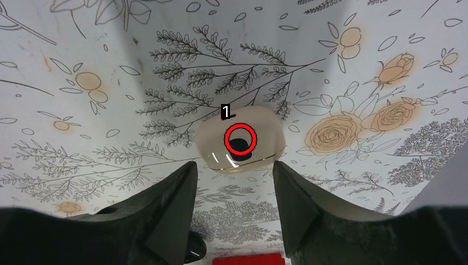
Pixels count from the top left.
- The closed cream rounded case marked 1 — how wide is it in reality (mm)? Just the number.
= 51
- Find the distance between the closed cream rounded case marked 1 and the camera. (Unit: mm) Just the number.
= 134
